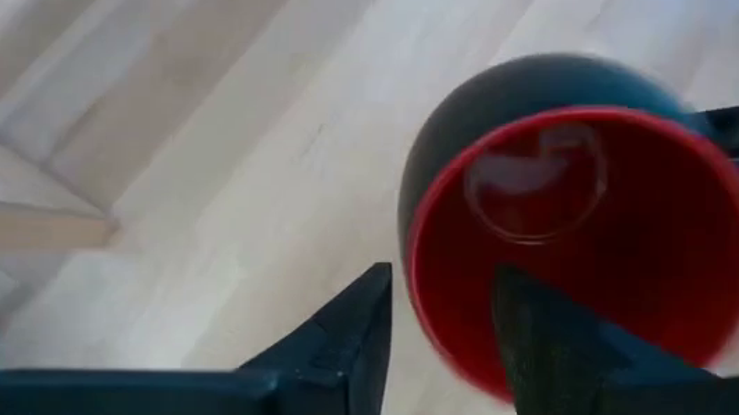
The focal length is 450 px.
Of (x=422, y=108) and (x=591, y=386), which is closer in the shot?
(x=591, y=386)

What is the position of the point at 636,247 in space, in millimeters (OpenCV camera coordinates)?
(89, 13, 143)

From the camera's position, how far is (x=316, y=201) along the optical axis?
0.30m

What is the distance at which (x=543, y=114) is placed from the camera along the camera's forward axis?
3.84 inches

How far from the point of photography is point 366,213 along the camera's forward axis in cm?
30.7

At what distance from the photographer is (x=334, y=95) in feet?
1.03

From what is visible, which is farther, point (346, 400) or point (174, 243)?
point (174, 243)

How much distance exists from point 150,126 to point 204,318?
0.13 metres

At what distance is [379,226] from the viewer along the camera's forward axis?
1.008 ft

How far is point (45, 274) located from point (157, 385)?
1.016 ft

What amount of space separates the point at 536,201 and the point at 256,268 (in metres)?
0.20

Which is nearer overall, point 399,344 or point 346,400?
point 346,400

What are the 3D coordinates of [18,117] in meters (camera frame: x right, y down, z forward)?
(-0.219, -0.057, 0.293)

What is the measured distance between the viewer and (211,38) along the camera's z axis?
0.31 metres

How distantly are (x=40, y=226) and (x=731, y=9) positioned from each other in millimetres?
510

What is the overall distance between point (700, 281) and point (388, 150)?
21.8 centimetres

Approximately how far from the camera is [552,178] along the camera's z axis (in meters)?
0.16

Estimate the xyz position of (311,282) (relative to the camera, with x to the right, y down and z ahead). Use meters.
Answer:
(-0.037, 0.049, 0.300)

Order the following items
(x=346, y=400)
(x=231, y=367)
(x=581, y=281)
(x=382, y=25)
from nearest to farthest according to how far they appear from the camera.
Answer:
(x=346, y=400) < (x=581, y=281) < (x=231, y=367) < (x=382, y=25)

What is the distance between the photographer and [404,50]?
1.054ft

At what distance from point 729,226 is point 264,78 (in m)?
0.28

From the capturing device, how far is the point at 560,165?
157 mm

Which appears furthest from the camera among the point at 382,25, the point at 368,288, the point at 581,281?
the point at 382,25
